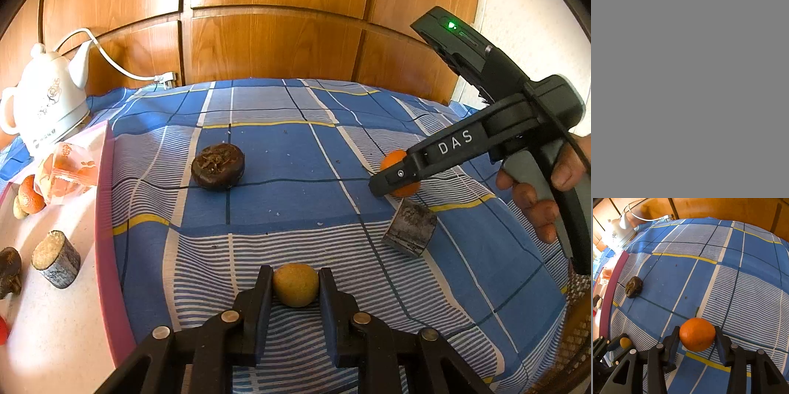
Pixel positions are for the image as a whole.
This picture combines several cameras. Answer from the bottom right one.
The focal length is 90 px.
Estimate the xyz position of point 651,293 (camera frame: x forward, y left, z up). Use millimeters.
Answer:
(163, 73, 6)

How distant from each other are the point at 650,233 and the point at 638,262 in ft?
0.504

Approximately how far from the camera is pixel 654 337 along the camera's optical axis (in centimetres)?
13.0

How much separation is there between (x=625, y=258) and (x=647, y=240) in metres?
0.092

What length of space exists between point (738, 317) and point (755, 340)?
4.5 centimetres

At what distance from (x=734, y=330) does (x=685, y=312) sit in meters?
0.076

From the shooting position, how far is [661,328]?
0.438ft

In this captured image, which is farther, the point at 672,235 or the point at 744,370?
the point at 672,235

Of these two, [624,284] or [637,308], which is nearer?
[637,308]

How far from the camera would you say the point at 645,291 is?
0.169 m

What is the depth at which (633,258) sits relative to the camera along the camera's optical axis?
0.736 ft

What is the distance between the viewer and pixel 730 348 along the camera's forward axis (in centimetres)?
6.7

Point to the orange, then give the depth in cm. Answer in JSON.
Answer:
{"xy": [697, 334], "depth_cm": 8.9}

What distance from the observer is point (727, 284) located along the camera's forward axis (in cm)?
13.8

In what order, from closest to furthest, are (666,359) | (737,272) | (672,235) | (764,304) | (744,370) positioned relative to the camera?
(744,370), (666,359), (764,304), (737,272), (672,235)

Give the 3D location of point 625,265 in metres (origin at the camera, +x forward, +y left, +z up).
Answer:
(0.223, 0.202, 0.099)

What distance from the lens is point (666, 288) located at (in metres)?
0.159

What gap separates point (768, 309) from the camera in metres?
0.107
